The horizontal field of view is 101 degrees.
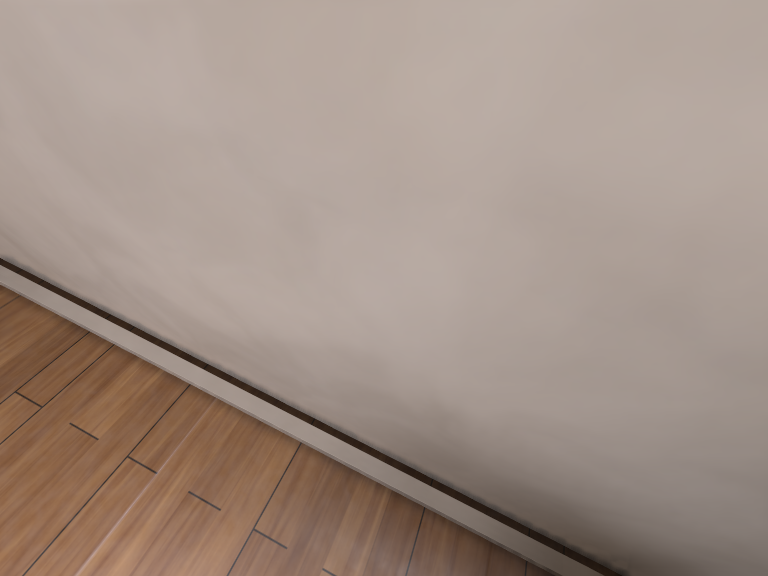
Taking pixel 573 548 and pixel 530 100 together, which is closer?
pixel 530 100

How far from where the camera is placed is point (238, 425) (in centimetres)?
124.7

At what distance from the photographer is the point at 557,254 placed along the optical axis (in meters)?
0.37

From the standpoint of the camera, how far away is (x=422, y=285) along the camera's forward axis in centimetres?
49.9

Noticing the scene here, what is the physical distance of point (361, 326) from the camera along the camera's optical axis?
65.7 centimetres

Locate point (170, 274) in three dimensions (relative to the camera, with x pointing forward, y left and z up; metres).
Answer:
(0.859, 0.573, 0.036)

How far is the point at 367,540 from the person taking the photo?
43.08 inches

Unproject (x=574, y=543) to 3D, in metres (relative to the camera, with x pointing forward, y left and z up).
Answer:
(1.108, -0.660, -0.885)

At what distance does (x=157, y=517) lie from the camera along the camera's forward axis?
1.04 metres

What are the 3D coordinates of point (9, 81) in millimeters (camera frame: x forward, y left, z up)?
(550, 644, 355)

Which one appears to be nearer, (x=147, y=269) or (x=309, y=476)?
(x=147, y=269)

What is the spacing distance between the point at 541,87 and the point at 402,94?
0.13m

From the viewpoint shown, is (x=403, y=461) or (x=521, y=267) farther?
(x=403, y=461)

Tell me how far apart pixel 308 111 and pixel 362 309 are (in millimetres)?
348

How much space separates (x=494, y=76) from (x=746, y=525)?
933 mm

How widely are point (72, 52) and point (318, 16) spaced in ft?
1.35

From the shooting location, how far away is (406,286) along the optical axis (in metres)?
0.52

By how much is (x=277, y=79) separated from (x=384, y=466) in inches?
48.31

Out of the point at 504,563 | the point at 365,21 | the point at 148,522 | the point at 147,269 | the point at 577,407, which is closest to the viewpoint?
the point at 365,21

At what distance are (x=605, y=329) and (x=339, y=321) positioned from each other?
464 mm

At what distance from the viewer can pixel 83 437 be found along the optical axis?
114.4cm

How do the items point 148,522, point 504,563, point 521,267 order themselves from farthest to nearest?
1. point 504,563
2. point 148,522
3. point 521,267

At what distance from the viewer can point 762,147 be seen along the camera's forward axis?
0.24 m
